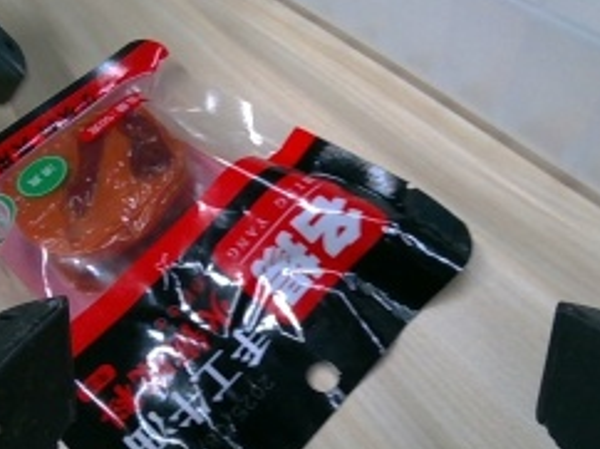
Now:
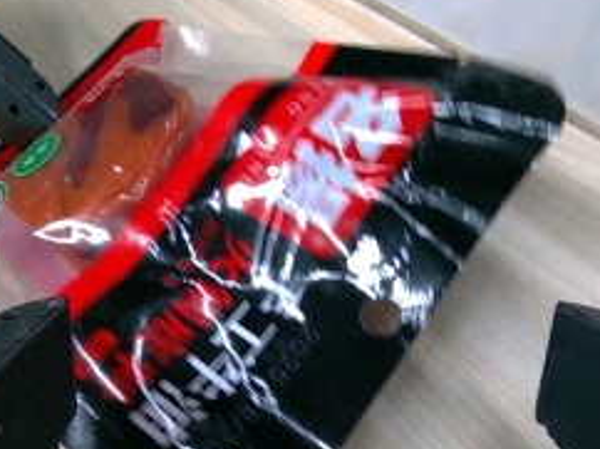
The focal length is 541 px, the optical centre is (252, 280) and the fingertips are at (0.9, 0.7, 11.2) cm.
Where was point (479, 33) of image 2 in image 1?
[496, 105]
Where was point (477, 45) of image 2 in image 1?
[492, 115]
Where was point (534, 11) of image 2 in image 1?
[548, 92]
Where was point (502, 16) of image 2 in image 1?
[517, 93]
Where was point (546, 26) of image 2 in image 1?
[559, 106]
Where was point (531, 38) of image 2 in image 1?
[545, 115]
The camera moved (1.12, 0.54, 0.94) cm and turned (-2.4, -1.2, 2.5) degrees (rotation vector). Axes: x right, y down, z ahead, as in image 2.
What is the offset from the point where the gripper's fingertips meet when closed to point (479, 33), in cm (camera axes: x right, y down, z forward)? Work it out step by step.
In image 1: (496, 105)
Lens distortion: small
Corrected for the turn = (496, 105) rotated by (2.4, 1.2, -2.5) degrees = (505, 67)
Shift in y = 67 − 33 = 34 px
Pixels from centre = 67 − 280 = -213 px
Depth = (focal length × move down − pixels from centre × move ahead) / shift = (541 × 0.54 − (-213) × 0.94) / 34 = (292.14 − (-200.22)) / 34 = 492.36 / 34 = 14.5 cm
Right of the camera = (x − centre x) × depth / focal length = (479 − 252) × 14.5 / 541 = 6.1 cm
Down from the camera = (y − centre y) × depth / focal length = (33 − 280) × 14.5 / 541 = -6.6 cm
From the fingertips = (right, down, depth) − fingertips = (6.1, -6.6, 14.5) − (0.9, 0.7, 11.2) = (5.2, -7.3, 3.3) cm
Would closing now pinch that exact spot? no
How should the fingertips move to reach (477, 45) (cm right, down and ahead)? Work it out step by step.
In image 1: (492, 115)
Lens distortion: small
Corrected for the turn = (492, 115) rotated by (2.4, 1.2, -2.5) degrees = (501, 77)
Shift in y = 77 − 45 = 32 px
Pixels from centre = 77 − 280 = -203 px
Depth = (focal length × move down − pixels from centre × move ahead) / shift = (541 × 0.54 − (-203) × 0.94) / 32 = (292.14 − (-190.82)) / 32 = 482.96 / 32 = 15.1 cm
Right of the camera = (x − centre x) × depth / focal length = (477 − 252) × 15.1 / 541 = 6.3 cm
Down from the camera = (y − centre y) × depth / focal length = (45 − 280) × 15.1 / 541 = -6.6 cm
From the fingertips = (right, down, depth) − fingertips = (6.3, -6.6, 15.1) − (0.9, 0.7, 11.2) = (5.4, -7.3, 3.9) cm
Would closing now pinch that exact spot? no
